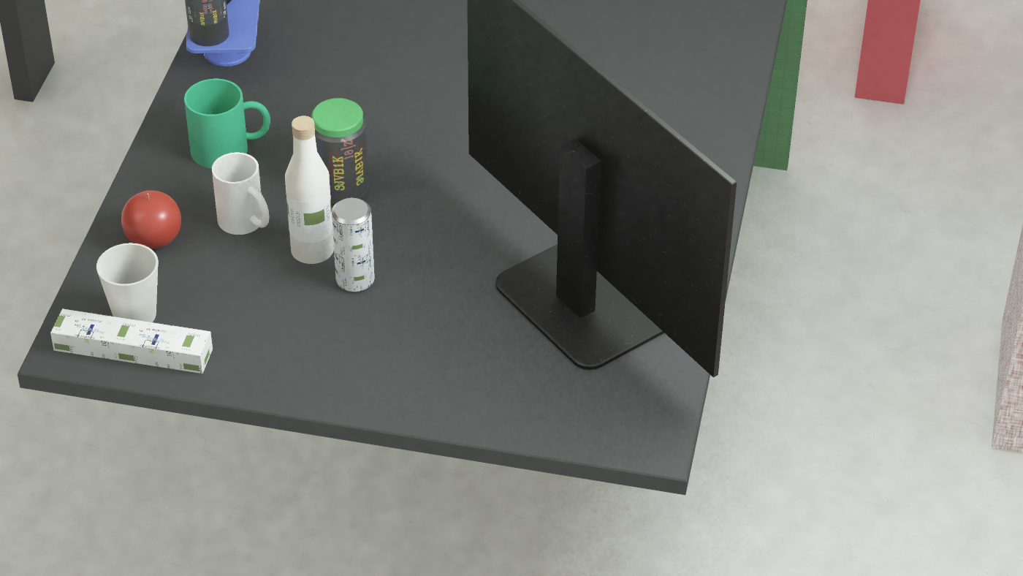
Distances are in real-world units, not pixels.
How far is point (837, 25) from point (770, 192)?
55.2cm

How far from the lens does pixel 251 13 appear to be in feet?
11.666

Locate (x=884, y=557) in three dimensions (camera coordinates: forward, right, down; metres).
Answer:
(3.893, 0.618, 0.446)

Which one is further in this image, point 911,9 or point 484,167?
point 911,9

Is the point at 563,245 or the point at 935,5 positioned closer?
the point at 563,245

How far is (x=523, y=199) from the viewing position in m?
3.237

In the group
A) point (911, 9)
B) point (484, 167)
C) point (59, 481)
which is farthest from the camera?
point (911, 9)

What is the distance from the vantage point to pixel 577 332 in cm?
316.8

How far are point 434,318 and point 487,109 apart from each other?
0.294 metres

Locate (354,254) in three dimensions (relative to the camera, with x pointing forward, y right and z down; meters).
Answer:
(3.179, -0.212, -0.046)

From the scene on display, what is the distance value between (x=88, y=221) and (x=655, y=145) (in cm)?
186.4

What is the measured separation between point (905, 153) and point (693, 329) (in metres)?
1.737

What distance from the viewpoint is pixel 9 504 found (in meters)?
3.965

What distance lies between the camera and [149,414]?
13.498ft

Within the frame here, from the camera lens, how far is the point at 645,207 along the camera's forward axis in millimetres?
2969

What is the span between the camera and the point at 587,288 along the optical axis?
10.349 ft

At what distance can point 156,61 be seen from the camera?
4811mm

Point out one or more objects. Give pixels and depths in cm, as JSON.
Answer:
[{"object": "monitor", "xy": [597, 196], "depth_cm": 304.8}, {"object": "mug", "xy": [218, 120], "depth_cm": 335.3}]
